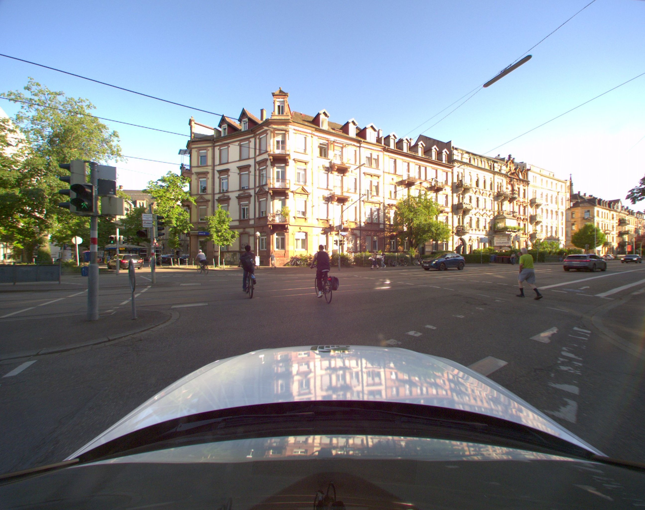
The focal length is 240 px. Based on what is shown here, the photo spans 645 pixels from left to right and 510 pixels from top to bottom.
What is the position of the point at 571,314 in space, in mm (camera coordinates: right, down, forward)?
(6511, 1595, 6423)

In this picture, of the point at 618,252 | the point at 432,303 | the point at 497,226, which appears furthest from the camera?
the point at 618,252

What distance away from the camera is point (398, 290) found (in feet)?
31.3

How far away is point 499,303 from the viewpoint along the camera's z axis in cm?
762

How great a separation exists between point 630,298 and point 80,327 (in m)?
16.0

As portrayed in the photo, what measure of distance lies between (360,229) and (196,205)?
70.3ft

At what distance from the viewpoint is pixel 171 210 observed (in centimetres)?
2875

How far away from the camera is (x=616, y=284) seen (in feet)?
41.1

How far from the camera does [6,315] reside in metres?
5.69

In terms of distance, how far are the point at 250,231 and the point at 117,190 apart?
2365cm

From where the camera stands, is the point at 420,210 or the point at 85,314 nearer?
the point at 85,314

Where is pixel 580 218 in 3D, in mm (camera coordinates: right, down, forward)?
(74876, -10351, 71207)

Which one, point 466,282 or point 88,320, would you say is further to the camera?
point 466,282

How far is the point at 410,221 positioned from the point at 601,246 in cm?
8189

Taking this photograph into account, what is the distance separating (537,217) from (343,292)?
204 ft

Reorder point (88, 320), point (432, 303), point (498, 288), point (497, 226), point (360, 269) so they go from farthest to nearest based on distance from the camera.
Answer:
1. point (497, 226)
2. point (360, 269)
3. point (498, 288)
4. point (432, 303)
5. point (88, 320)

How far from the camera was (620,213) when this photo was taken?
79861 mm

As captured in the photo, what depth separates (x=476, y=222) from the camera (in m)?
42.8

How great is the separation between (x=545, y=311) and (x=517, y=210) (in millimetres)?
52338

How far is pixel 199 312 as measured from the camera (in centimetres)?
578

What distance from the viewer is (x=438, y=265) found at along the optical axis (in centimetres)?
2134

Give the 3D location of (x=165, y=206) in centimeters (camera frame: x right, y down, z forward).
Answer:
(-1828, -521, 2723)
